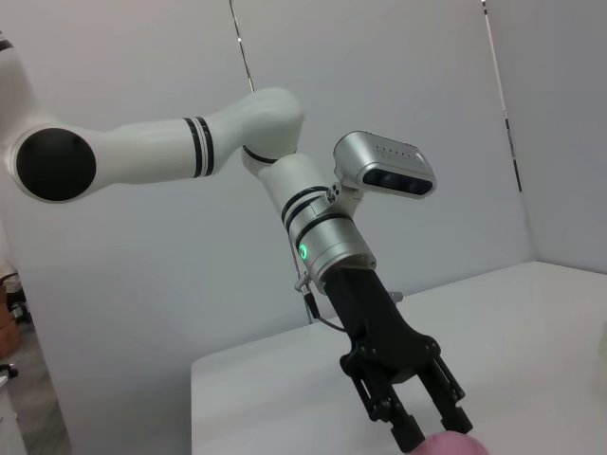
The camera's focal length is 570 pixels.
The camera is separated from the point at (260,15) by 88.8cm.
The z-distance from the camera to the point at (513,88) is 94.0cm.
Along the camera's viewing axis, the point at (560,192) is 89.7cm out.
In camera coordinates, the point at (208,233) has a depth of 90.8cm.
The z-distance from the camera to the point at (328,48) is 91.2cm.
The point at (208,233) and the point at (328,48) sit about 34.9cm from each other.
The distance of the point at (410,23) from the point at (560,192) is about 35.9cm.
